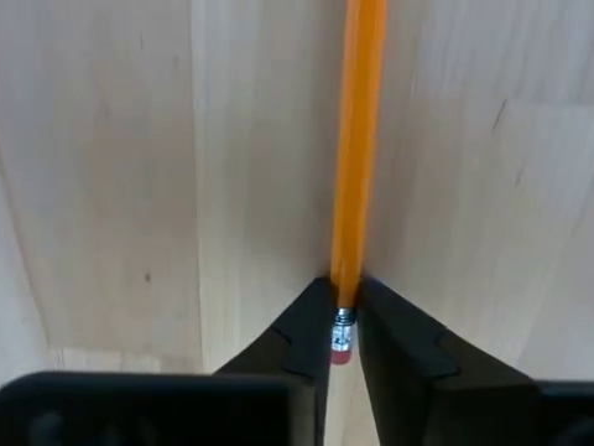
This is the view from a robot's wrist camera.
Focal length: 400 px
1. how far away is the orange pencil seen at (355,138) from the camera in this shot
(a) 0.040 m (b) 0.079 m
b
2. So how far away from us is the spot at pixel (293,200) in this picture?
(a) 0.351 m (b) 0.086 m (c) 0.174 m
b
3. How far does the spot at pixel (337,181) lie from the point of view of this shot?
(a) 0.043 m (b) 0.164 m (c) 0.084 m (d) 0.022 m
c
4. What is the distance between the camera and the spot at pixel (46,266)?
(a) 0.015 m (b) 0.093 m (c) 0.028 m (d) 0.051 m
b
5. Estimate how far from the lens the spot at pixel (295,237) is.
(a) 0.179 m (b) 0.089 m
b
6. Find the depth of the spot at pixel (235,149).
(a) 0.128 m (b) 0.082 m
b
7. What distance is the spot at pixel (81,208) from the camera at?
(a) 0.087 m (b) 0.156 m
a
